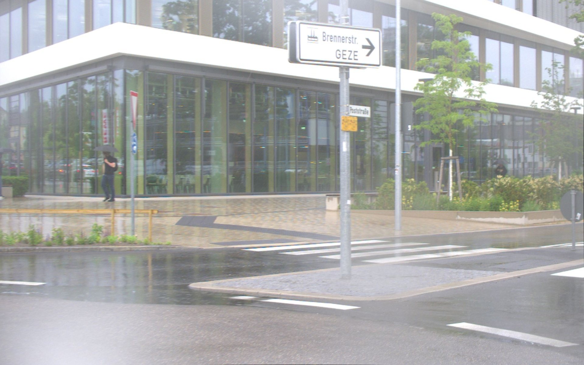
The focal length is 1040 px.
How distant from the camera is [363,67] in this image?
1435cm

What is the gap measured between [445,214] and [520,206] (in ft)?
12.1

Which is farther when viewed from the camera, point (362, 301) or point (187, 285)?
point (187, 285)

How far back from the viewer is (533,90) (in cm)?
6341

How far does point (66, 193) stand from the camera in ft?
144

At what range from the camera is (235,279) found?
14621mm

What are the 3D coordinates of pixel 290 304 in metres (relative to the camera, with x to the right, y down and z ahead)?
(0.01, 1.44, 12.09)

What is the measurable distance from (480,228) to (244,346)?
20.9m

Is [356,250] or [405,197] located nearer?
[356,250]

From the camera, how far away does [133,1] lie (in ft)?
123

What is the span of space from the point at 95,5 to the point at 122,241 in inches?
901

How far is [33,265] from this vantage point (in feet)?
68.7

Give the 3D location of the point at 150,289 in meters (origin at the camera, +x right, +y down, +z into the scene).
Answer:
(-2.71, 2.13, 20.19)

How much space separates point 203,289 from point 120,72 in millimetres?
25746

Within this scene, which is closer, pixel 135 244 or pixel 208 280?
pixel 208 280

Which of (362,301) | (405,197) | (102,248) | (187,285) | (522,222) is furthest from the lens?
(405,197)

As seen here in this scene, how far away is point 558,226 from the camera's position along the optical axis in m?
28.2

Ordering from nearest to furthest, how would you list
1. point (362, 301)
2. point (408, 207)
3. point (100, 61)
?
point (362, 301) < point (408, 207) < point (100, 61)

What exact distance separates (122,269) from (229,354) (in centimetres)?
1230

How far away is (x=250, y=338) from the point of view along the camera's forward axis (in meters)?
9.30

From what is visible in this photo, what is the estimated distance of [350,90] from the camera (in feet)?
161

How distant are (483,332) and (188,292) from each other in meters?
4.91

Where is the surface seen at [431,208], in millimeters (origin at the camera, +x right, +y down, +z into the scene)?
(4169, 859, 30662)
